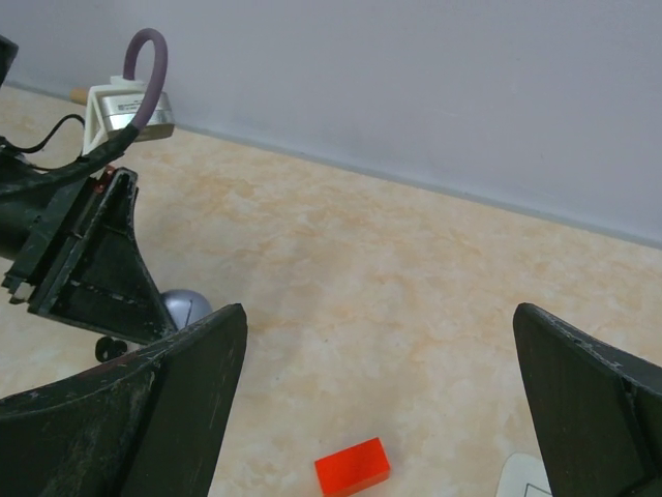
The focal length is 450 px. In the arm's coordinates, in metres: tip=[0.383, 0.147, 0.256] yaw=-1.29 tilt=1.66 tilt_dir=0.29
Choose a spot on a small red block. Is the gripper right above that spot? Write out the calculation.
Small red block: pixel (351, 470)
Where the gripper would land: below the picture
Gap right in the picture ≈ -0.007 m
Gap up in the picture ≈ 0.025 m
Picture right, in the arm's axes = (cos(yaw), sin(yaw)) = (cos(-1.29), sin(-1.29)) = (0.277, -0.961)
Picture up, in the arm's axes = (-sin(yaw), cos(yaw)) = (0.961, 0.277)
Move = gap right * picture right + gap up * picture up = -0.007 * (0.277, -0.961) + 0.025 * (0.961, 0.277) = (0.022, 0.014) m
Goal = tip + move = (0.383, 0.147) + (0.022, 0.014) = (0.405, 0.161) m
Distance to move = sqrt(0.022^2 + 0.014^2) = 0.026 m
Lined up (within 0.02 m)? 0.026 >= 0.02, so no
